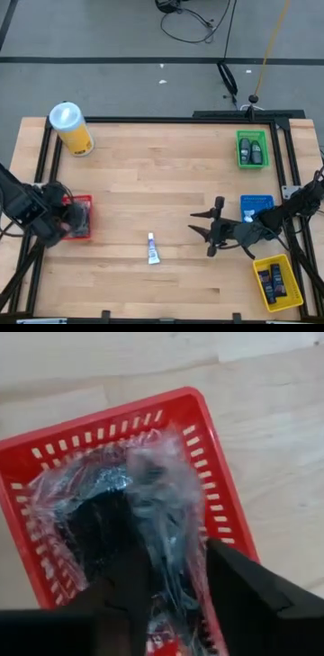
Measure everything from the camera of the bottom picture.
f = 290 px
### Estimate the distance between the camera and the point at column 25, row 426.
18.8 cm

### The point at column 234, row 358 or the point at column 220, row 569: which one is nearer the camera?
The point at column 220, row 569

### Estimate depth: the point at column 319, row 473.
23.9 cm

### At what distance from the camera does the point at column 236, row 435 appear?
22.2 cm

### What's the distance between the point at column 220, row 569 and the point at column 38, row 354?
18.2 cm

